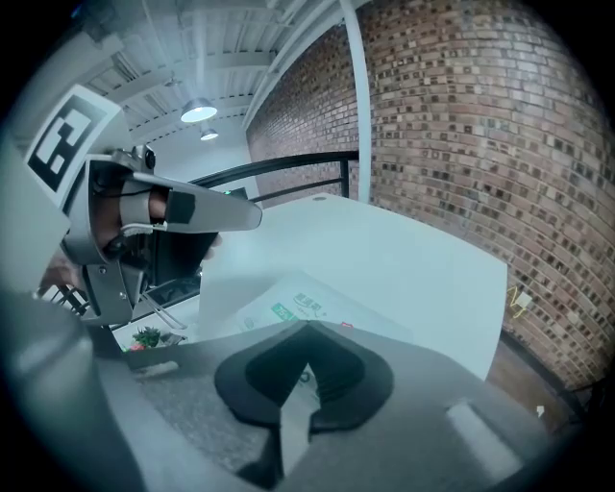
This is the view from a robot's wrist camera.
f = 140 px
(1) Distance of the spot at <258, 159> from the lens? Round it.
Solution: approximately 3.78m
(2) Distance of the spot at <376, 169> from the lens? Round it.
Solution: approximately 1.07m
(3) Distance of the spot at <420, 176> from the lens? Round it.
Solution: approximately 0.80m
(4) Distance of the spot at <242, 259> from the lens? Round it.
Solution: approximately 0.34m
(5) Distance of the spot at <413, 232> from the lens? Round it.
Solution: approximately 0.35m
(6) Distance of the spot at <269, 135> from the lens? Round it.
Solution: approximately 2.55m
